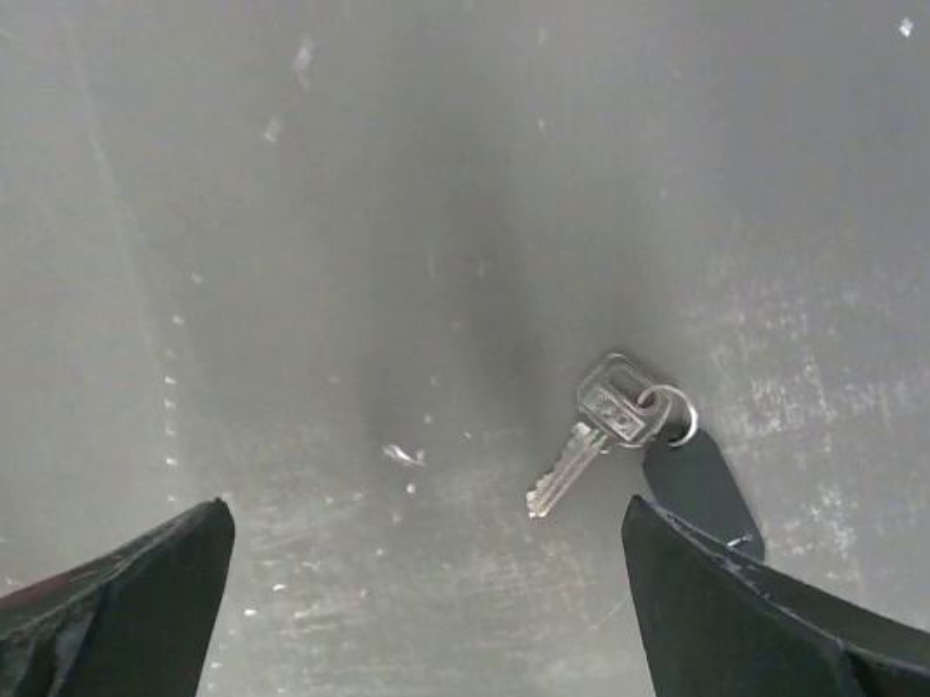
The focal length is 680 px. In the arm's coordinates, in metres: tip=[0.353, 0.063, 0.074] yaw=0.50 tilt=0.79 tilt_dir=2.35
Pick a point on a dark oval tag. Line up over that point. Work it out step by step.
Dark oval tag: pixel (703, 496)
Where the gripper would land: (484, 465)
Gap right in the picture ≈ 0.063 m
Gap up in the picture ≈ -0.005 m
Picture right, in the arm's axes = (cos(yaw), sin(yaw)) = (cos(0.50), sin(0.50)) = (0.878, 0.479)
Picture up, in the arm's axes = (-sin(yaw), cos(yaw)) = (-0.479, 0.878)
Move = gap right × picture right + gap up × picture up = 0.063 × (0.878, 0.479) + (-0.005) × (-0.479, 0.878) = (0.058, 0.026) m
Goal = tip + move = (0.353, 0.063) + (0.058, 0.026) = (0.411, 0.089) m
Distance to move = √(0.058² + 0.026²) = 0.064 m
Already lined up (within 0.02 m)? 0.064 ≥ 0.02, so no
